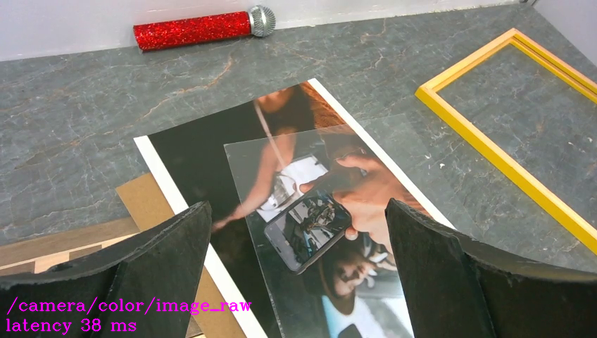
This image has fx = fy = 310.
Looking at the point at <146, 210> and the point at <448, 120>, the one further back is the point at <448, 120>.
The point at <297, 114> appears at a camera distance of 468 mm.
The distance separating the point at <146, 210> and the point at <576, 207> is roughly 614 mm.
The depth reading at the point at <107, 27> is 470 mm.
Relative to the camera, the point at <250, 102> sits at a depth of 460 mm.
